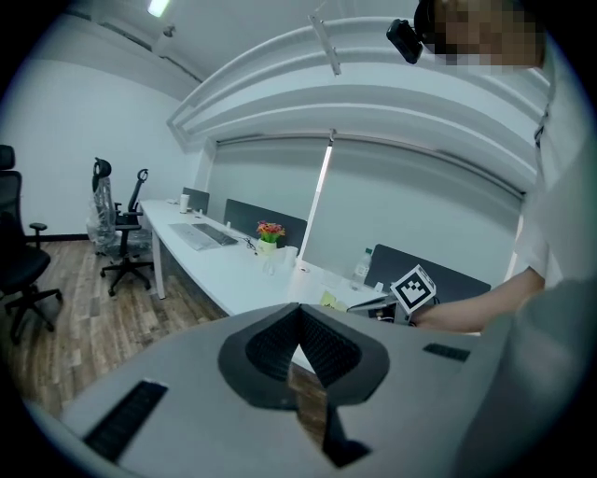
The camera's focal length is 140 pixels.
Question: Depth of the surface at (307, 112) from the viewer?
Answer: About 92 centimetres

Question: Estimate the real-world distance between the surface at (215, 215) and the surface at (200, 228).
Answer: About 101 centimetres

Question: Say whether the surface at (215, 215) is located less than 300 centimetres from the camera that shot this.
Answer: Yes

